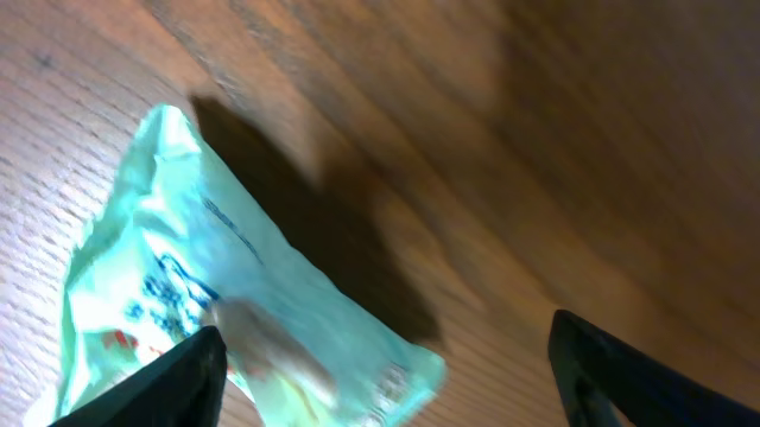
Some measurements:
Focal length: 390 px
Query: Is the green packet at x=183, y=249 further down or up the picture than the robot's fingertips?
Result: Up.
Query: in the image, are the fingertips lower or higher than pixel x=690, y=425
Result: Higher.
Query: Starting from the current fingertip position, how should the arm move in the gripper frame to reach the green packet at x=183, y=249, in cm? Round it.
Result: 5 centimeters left, then 2 centimeters up, then 2 centimeters forward.
